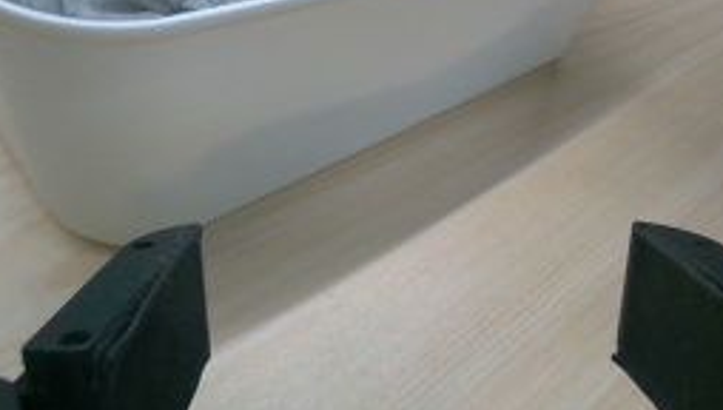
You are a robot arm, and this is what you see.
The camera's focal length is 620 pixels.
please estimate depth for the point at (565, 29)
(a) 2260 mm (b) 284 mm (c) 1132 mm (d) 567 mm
b
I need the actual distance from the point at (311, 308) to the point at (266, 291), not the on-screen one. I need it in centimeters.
1.6 cm.
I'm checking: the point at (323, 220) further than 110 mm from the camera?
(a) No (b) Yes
b
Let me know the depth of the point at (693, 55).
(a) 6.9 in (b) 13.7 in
b
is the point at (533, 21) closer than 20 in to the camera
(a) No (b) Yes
b
